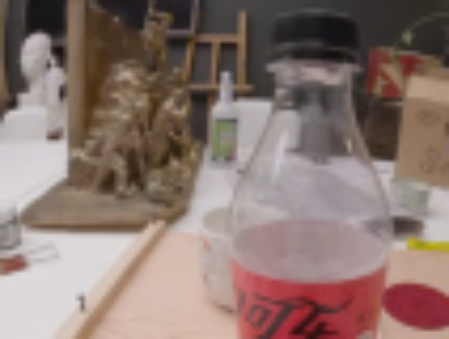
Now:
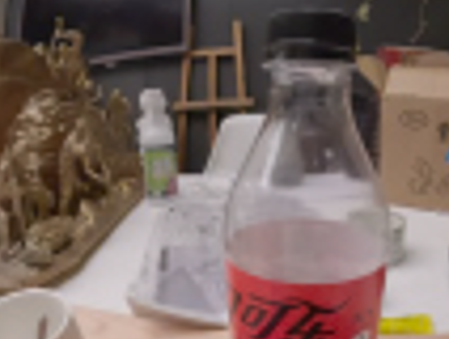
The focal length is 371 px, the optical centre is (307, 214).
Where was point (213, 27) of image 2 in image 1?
[219, 14]
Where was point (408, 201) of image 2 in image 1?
[419, 178]
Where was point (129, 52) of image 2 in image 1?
hidden
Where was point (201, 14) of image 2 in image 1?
[208, 1]
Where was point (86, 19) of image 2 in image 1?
out of view
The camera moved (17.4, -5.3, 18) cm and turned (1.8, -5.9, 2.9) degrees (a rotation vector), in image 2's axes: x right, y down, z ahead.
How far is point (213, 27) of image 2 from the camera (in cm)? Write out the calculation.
Match in image 1: (219, 14)
Lens distortion: too large to triangulate
Depth ≈ 208.1 cm
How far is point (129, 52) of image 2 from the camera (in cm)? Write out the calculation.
Match in image 1: hidden, so can't triangulate
Depth ≈ 203.7 cm
